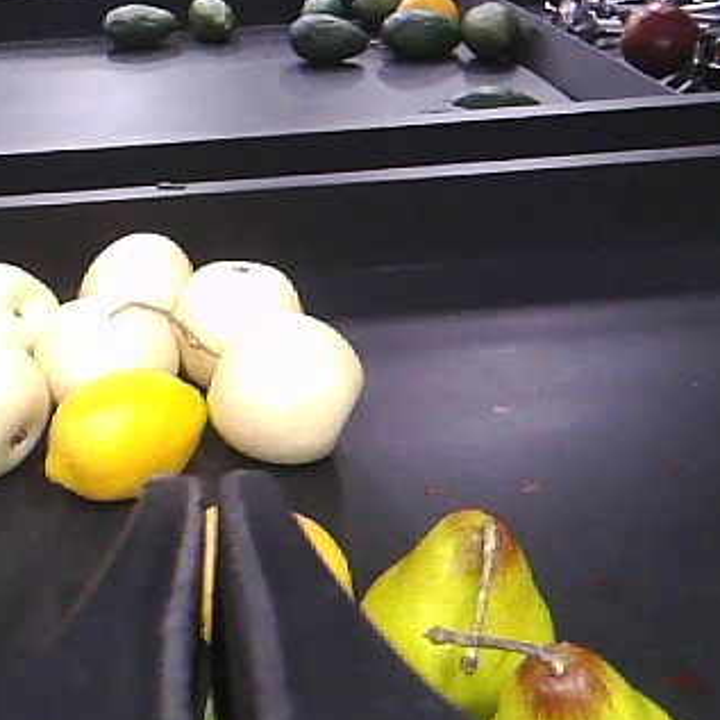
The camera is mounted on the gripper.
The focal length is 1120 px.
Input: Grasp planning: width of the lemon at pixel [128, 428]? Answer in inches. No need to be exact.
Output: About 3 inches across.
Input: How far back from the lens is the lemon at pixel [128, 428]? Answer in inches. No need to be exact.
Output: About 23 inches from the camera.
